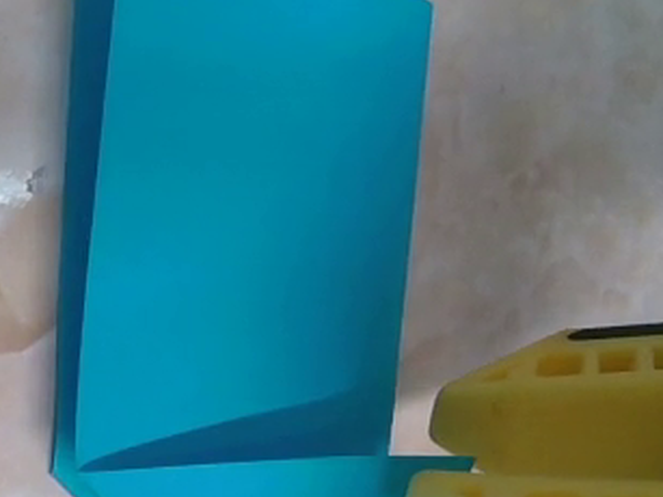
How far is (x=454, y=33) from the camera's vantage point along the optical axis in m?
0.23

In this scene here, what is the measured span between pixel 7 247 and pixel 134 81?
0.04 metres

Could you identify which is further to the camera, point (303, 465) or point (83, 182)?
point (303, 465)

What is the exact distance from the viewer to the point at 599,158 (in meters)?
0.29

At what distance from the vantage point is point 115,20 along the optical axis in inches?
5.86

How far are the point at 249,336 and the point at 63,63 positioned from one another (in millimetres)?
69

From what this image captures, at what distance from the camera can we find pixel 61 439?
0.15 metres

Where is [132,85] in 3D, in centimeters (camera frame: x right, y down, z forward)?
(-3.6, -3.0, 15.3)

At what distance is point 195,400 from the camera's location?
0.558ft

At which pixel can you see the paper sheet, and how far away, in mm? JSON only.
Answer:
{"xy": [245, 210], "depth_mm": 176}

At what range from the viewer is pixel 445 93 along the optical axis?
22.5 cm

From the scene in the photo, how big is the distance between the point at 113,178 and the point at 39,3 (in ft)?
0.11

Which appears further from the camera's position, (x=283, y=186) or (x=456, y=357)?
(x=456, y=357)

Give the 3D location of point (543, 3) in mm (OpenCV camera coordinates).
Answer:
(59, -70, 256)

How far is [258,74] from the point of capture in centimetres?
17.4

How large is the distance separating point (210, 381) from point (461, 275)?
9.0cm

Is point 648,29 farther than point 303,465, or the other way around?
point 648,29

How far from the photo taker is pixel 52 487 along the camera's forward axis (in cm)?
14.9
